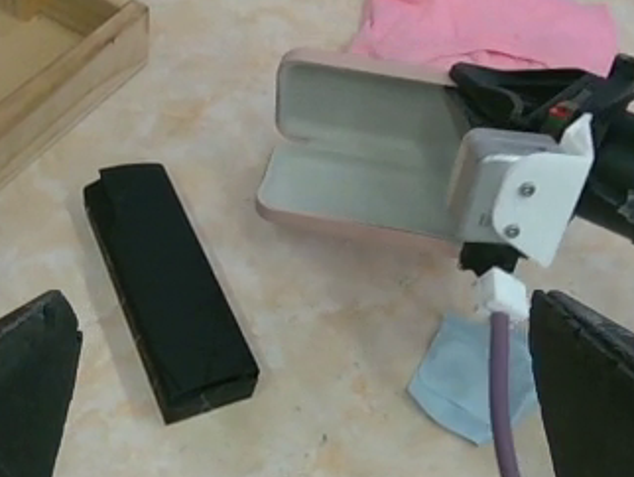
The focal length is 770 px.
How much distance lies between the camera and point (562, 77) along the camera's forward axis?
0.416 metres

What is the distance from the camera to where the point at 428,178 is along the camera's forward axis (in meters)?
0.503

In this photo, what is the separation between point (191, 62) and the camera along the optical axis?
23.87 inches

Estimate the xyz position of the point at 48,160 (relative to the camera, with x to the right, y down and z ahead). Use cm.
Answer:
(-18.5, -5.4, 52.2)

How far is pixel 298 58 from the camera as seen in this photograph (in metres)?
0.456

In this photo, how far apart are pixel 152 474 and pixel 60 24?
14.14 inches

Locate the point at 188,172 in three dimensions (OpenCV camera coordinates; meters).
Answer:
(-0.091, -0.047, 0.541)

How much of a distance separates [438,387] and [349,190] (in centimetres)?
13.5

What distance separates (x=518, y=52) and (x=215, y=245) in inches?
13.07

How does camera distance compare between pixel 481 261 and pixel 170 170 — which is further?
pixel 170 170

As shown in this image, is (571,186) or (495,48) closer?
(571,186)

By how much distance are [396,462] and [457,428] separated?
4.5 cm

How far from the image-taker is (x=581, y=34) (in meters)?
0.698

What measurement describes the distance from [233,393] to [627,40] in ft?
1.774

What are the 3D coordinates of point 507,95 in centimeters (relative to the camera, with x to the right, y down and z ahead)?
(9.4, -7.1, 38.2)

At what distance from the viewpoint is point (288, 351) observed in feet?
1.550

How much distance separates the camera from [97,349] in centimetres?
44.9

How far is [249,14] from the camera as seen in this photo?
0.655 metres

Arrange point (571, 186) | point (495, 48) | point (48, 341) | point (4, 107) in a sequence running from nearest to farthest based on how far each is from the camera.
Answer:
point (48, 341), point (571, 186), point (4, 107), point (495, 48)

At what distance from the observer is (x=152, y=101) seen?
57.3 cm

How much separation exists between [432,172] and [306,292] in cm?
11.3

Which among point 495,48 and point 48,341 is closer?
point 48,341

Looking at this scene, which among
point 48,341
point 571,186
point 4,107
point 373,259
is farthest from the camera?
point 373,259
